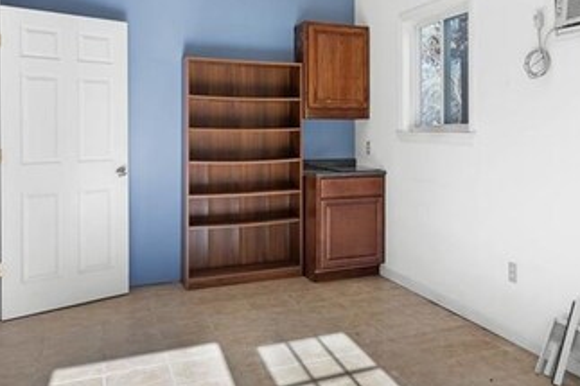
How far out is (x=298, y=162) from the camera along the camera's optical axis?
4982 mm

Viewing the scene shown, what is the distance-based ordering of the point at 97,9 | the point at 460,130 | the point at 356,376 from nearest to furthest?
the point at 356,376, the point at 460,130, the point at 97,9

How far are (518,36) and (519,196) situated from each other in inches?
37.1

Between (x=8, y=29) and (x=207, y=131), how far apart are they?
5.13 ft

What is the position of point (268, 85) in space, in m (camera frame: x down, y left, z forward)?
(-0.98, 0.18, 5.12)

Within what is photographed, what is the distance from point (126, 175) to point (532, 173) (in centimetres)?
309

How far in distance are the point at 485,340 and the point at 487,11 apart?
80.3 inches

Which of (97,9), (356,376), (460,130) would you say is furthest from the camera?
(97,9)

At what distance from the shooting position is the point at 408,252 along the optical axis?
4.53m

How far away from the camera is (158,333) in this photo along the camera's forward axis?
3.81 meters

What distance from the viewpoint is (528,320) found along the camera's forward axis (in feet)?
10.4

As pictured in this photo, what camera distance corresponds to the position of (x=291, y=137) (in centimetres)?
518

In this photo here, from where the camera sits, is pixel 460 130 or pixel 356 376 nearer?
pixel 356 376

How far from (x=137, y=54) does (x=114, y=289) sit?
1873 mm

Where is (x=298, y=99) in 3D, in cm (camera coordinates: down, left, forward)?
(-82, -9, 492)

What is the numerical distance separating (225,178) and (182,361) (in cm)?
205

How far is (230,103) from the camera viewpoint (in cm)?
503

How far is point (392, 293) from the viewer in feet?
14.5

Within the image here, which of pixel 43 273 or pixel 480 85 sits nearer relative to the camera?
pixel 480 85

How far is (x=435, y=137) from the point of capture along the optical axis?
405cm

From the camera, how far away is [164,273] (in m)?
5.01

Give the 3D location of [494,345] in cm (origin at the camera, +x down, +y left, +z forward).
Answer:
(90, -122, 330)

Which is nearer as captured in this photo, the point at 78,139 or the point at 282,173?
the point at 78,139
